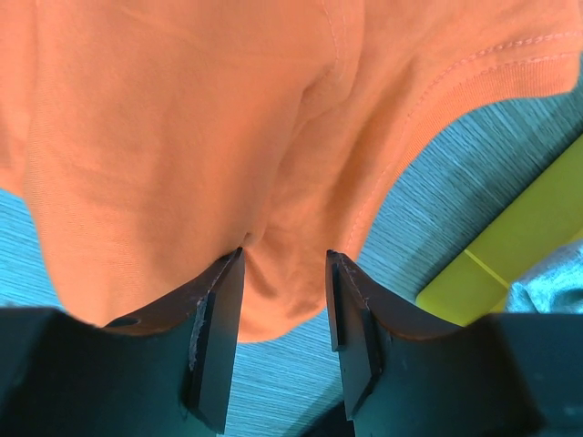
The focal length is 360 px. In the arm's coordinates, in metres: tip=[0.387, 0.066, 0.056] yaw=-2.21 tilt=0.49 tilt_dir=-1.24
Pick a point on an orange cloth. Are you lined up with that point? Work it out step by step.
Orange cloth: at (177, 132)
Going straight down, the gripper lands at: (268, 226)
Gap right in the image ~ -0.037 m
Gap up in the image ~ 0.053 m
Image right, in the arm's axes = (cos(yaw), sin(yaw)) = (cos(-2.21), sin(-2.21)) = (-0.597, -0.803)
Image up, in the arm's axes = (-sin(yaw), cos(yaw)) = (0.803, -0.597)
Move = gap right * image right + gap up * image up = -0.037 * (-0.597, -0.803) + 0.053 * (0.803, -0.597) = (0.065, -0.002) m
New position = tip + move = (0.387, 0.066) + (0.065, -0.002) = (0.452, 0.064) m
Distance to move = sqrt(0.065**2 + (-0.002)**2) = 0.065 m
Lined up (within 0.02 m)? 0.065 >= 0.02, so no
